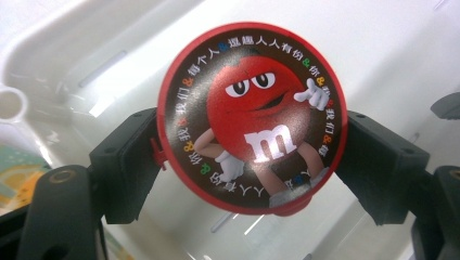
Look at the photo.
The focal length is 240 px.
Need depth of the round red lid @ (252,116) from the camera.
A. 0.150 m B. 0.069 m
B
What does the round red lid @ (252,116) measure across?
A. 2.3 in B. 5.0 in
A
